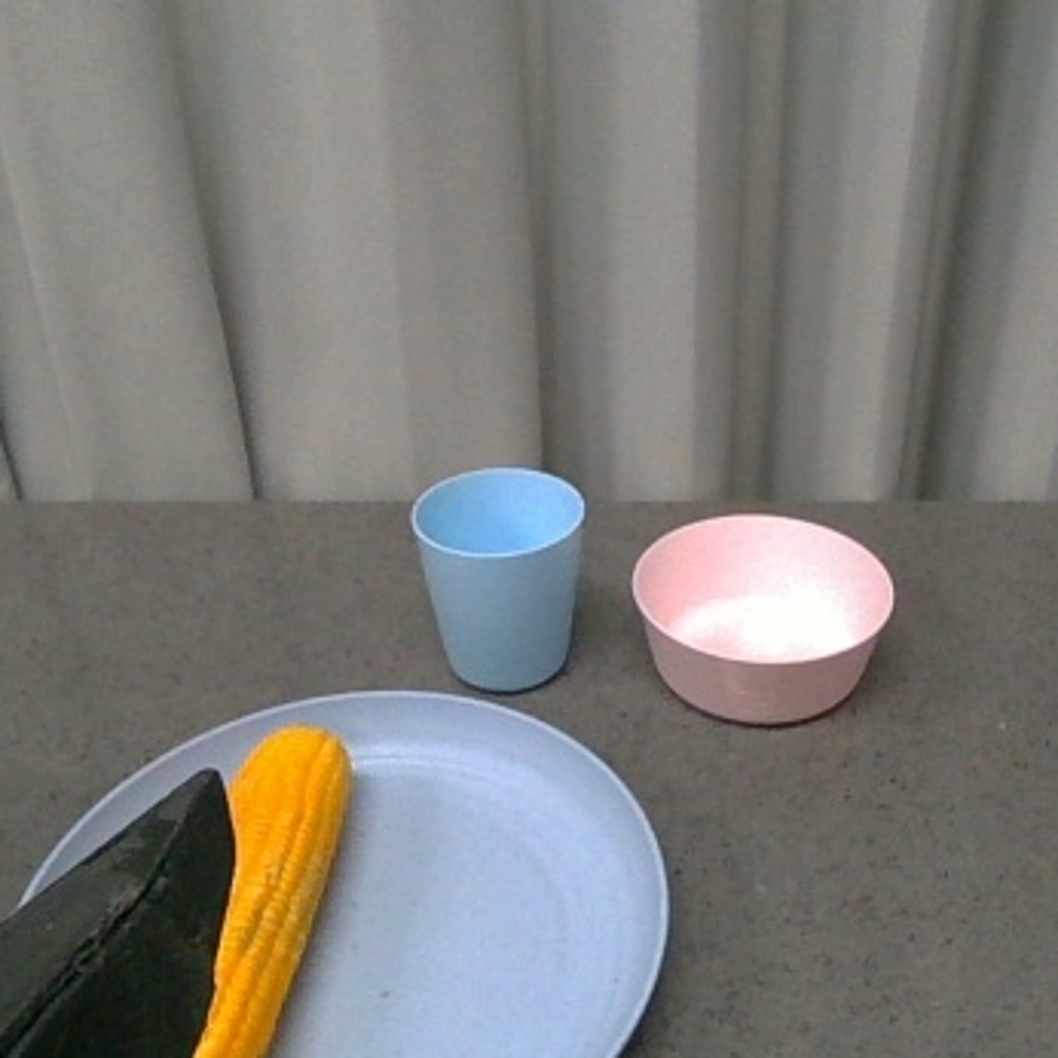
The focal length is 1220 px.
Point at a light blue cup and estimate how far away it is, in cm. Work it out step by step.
Location: (496, 530)
Edges: (426, 579), (576, 579)
Apparent size = 576 - 426 = 150 px
True size: about 6.6 cm
Distance from the camera = focal length * true size / apparent size = 1220 * 6.6 / 150 = 53.7 cm
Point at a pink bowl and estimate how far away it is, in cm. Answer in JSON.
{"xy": [769, 606], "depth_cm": 60.7}
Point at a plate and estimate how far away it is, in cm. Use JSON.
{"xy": [481, 958], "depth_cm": 42.5}
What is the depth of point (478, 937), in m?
0.433
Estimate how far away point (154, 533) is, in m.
0.685
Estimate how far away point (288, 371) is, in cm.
68.2
